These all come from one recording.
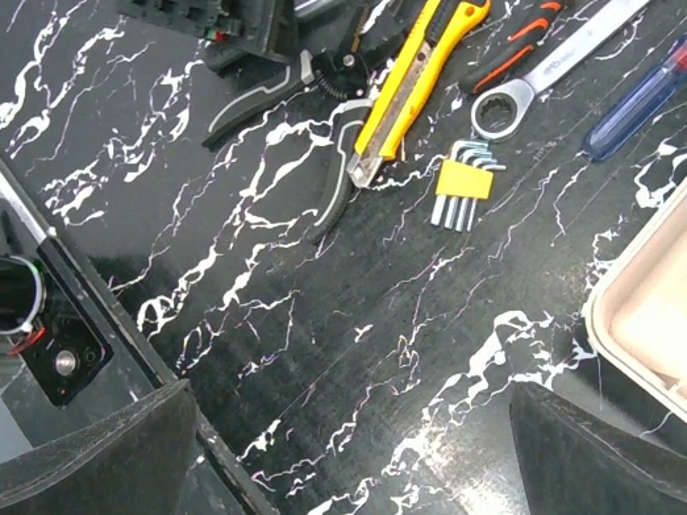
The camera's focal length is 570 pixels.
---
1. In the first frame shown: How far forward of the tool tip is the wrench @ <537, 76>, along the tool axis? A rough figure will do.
roughly 26 cm
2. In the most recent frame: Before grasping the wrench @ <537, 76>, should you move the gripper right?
yes
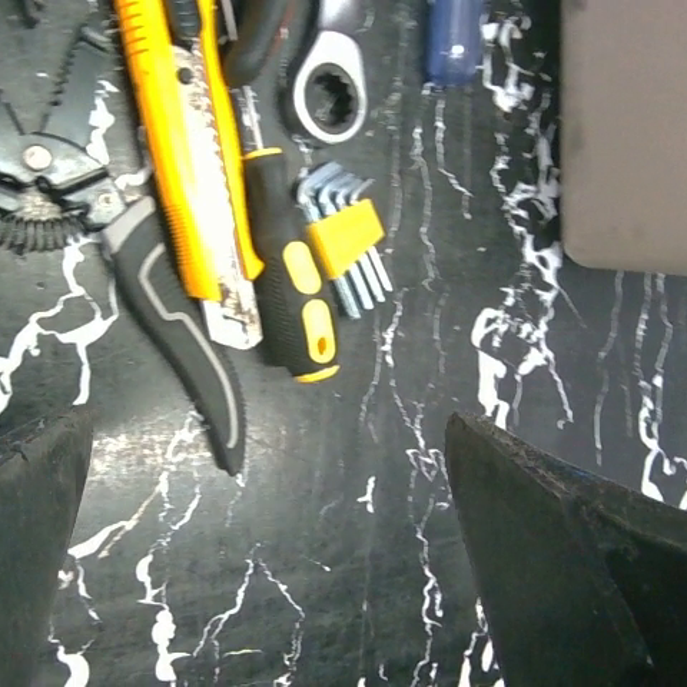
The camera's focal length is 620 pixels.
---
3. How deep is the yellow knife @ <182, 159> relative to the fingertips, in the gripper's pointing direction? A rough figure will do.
roughly 9 cm
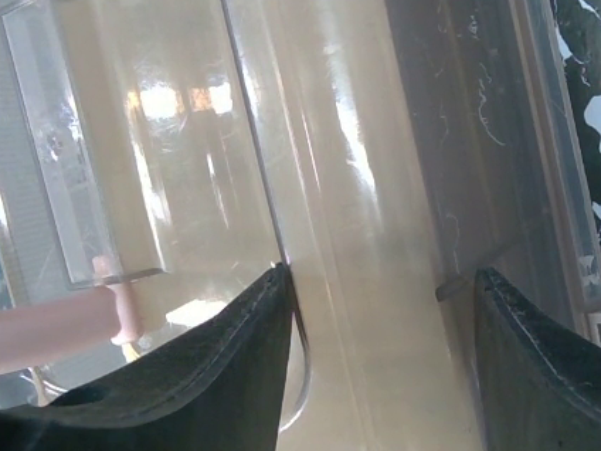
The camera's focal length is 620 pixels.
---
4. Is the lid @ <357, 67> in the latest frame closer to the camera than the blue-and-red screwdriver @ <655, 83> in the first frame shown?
yes
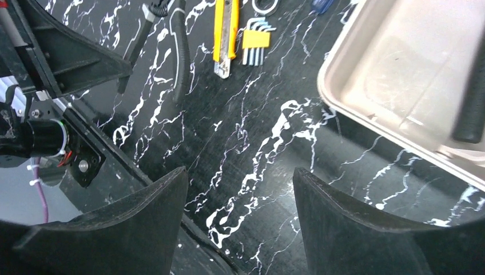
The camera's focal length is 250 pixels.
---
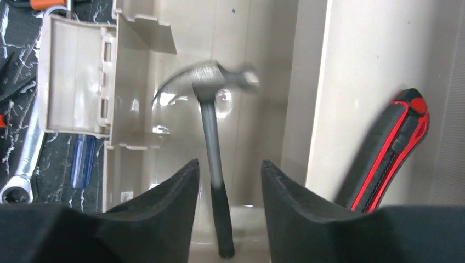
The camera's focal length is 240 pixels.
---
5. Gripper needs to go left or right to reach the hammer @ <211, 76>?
left
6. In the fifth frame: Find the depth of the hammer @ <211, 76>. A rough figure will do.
roughly 21 cm
